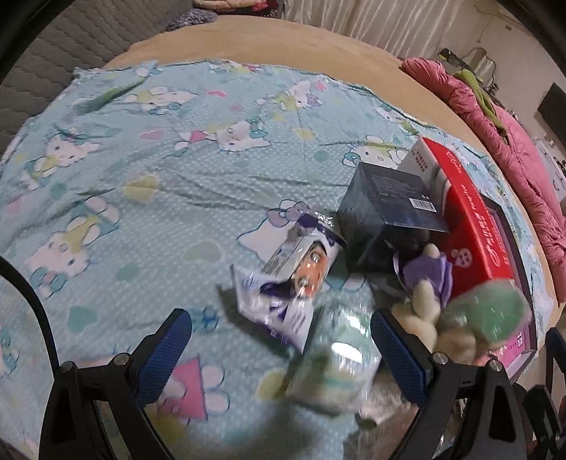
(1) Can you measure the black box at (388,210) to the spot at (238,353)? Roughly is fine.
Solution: 15 centimeters
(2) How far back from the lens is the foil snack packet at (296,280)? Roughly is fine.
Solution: 15 centimeters
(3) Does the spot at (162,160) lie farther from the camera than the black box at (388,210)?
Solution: Yes
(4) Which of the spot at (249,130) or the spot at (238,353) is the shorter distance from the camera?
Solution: The spot at (238,353)
